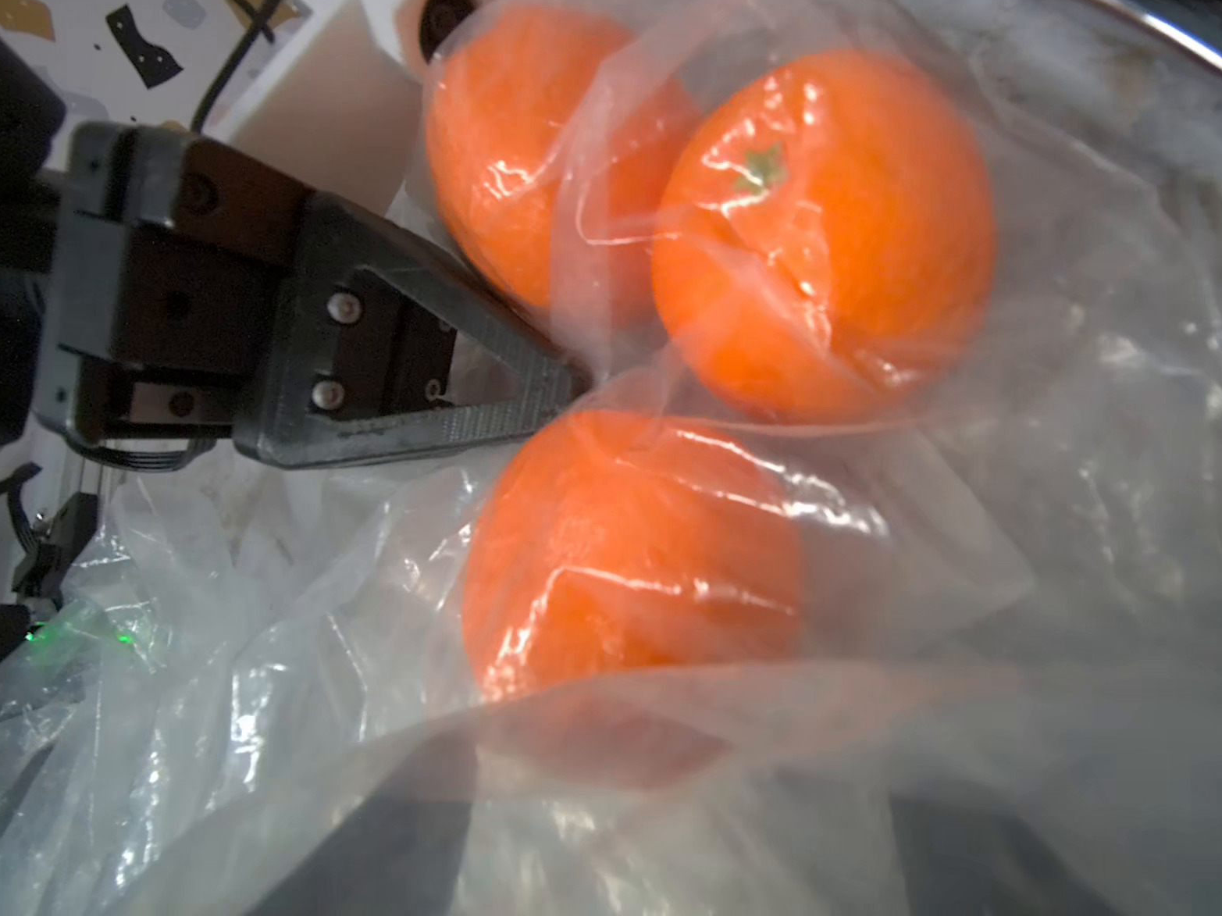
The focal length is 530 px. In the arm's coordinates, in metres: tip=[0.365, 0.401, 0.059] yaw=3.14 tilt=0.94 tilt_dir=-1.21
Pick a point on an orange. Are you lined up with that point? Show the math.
Orange: at (824, 230)
Where the gripper would land if it went straight down: (749, 730)
Offset right in the picture ≈ 0.038 m
Offset up in the picture ≈ 0.074 m
Picture right, in the arm's axes = (cos(yaw), sin(yaw)) = (cos(3.14), sin(3.14)) = (-1.000, 0.002)
Picture up, in the arm's axes = (-sin(yaw), cos(yaw)) = (-0.002, -1.000)
Move = offset right × picture right + offset up × picture up = 0.038 × (-1.000, 0.002) + 0.074 × (-0.002, -1.000) = (-0.038, -0.074) m
New position = tip + move = (0.365, 0.401) + (-0.038, -0.074) = (0.327, 0.327) m
Distance to move = √((-0.038)² + (-0.074)²) = 0.083 m
Lined up (within 0.02 m)? 0.083 ≥ 0.02, so no
